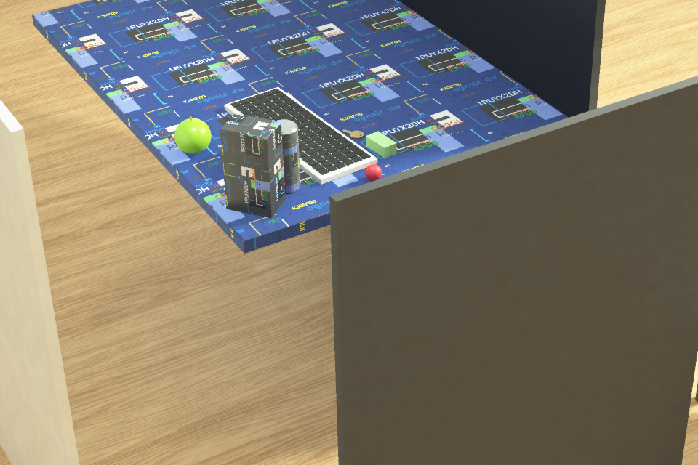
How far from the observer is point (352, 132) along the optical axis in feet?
9.54

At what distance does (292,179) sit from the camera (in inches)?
106.73

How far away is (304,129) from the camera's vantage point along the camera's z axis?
9.492 ft

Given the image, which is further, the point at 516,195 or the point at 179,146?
the point at 179,146

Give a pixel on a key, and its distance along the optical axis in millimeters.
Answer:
(355,134), 2899 millimeters

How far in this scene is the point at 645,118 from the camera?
2433mm

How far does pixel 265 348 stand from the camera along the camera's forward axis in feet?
11.52

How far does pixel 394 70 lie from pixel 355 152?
37.8cm

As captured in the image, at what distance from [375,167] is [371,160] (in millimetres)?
59

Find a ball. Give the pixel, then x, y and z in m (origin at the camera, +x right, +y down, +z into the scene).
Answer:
(373, 172), at (0.045, -0.112, 2.738)

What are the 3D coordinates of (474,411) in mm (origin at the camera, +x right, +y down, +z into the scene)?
(220, 315, 2576)

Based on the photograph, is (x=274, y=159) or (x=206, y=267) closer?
(x=274, y=159)

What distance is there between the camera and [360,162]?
9.157ft

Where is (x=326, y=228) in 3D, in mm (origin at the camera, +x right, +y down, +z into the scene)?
(-61, -11, 3934)

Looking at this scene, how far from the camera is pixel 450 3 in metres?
3.22

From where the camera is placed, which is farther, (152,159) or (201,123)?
(152,159)

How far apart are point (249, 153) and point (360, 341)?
449 millimetres

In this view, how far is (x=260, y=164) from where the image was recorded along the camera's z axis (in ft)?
8.54

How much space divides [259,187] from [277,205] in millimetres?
60
